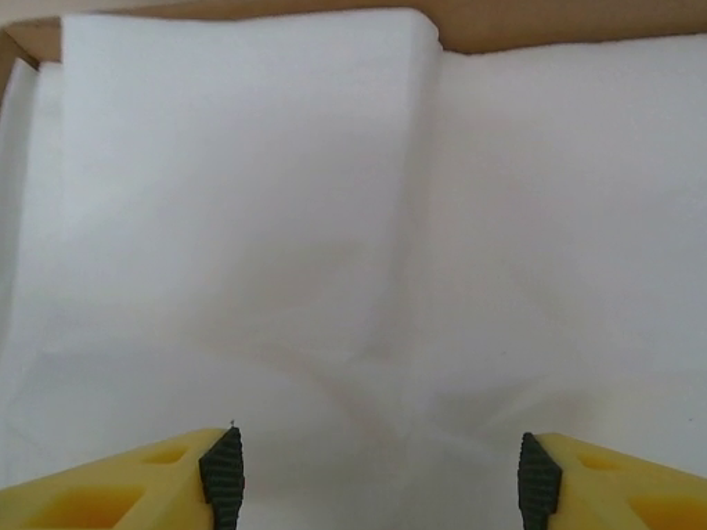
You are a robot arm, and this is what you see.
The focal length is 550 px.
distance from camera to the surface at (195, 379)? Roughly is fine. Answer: About 122 mm.
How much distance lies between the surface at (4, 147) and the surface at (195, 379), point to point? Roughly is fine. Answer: About 79 mm.
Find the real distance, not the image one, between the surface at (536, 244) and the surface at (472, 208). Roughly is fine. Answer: About 17 mm.
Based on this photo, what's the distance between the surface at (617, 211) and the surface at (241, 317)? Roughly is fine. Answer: About 91 mm.
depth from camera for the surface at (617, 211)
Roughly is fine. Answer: About 125 mm.
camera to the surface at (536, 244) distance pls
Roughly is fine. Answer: About 125 mm.
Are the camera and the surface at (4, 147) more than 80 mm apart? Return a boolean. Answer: True
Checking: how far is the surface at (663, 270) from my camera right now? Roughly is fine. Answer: About 120 mm.
